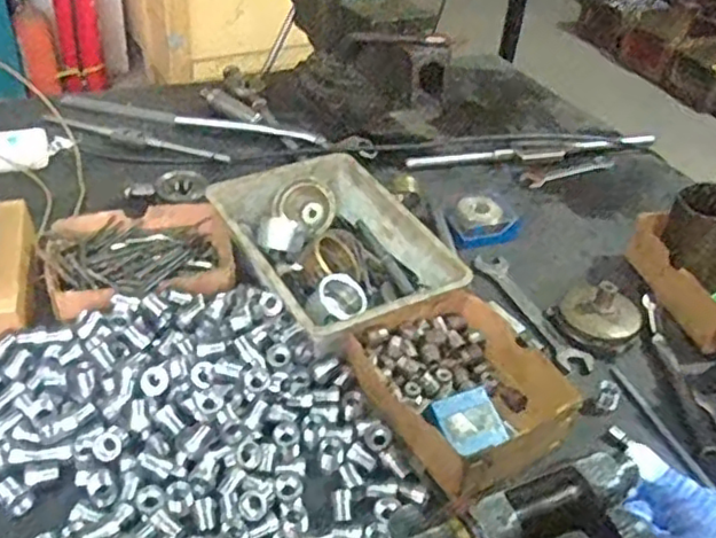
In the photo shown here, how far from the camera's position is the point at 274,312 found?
660mm

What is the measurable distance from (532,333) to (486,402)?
0.139m

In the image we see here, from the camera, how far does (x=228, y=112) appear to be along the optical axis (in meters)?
0.982

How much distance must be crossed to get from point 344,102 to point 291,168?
0.313m

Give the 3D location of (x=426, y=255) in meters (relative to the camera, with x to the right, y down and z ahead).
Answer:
(0.068, -0.014, 0.706)

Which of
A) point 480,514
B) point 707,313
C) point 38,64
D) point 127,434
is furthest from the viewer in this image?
point 38,64

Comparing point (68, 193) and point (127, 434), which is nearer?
point (127, 434)

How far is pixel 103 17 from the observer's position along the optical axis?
2302 mm

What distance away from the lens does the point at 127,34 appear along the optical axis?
2391 millimetres

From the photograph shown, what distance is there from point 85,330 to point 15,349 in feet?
0.198

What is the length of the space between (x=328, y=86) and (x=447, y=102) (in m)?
0.198

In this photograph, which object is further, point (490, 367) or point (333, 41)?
point (333, 41)

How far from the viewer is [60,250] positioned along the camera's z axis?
69.0 centimetres

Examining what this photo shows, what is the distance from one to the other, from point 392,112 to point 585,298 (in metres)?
0.463

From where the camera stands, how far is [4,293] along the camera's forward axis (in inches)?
24.46

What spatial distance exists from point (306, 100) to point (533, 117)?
0.350 metres

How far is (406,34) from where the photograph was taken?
93.6cm

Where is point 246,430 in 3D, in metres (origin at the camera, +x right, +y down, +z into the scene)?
(-0.088, 0.128, 0.568)

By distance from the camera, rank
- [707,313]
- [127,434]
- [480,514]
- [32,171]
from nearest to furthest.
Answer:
[480,514] → [127,434] → [707,313] → [32,171]

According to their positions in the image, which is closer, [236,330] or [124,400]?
[124,400]

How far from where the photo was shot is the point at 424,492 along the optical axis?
543 mm

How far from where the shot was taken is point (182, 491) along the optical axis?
52.2 cm

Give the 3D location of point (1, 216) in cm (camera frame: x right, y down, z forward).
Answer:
(-34.7, -5.1, 68.2)
